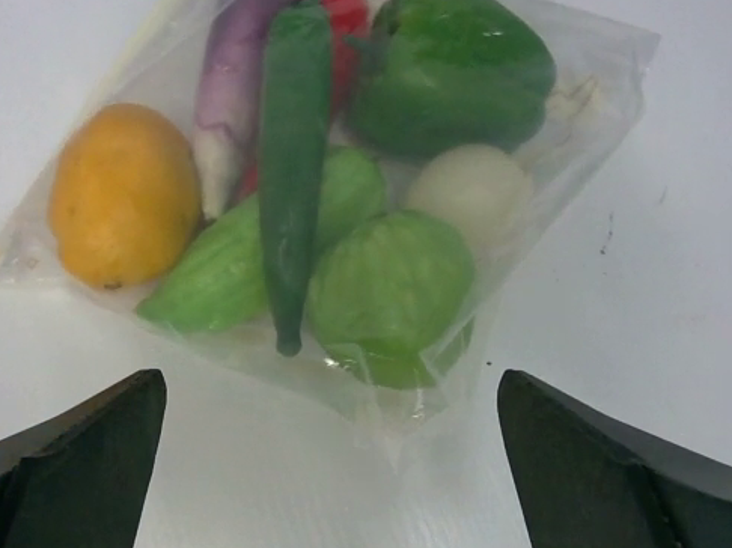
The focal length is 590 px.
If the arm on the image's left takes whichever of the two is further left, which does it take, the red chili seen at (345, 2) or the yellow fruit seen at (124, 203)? the yellow fruit
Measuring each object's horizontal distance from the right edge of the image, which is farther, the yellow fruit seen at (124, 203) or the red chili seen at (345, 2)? the yellow fruit
